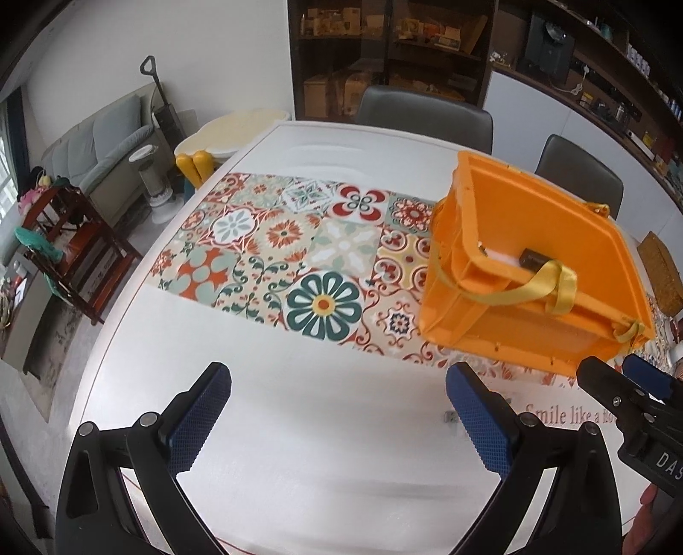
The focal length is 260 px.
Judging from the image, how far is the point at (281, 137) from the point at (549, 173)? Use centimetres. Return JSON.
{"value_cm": 76.3}
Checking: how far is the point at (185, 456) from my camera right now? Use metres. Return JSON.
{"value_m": 0.062}
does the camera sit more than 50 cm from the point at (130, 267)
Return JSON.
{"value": true}
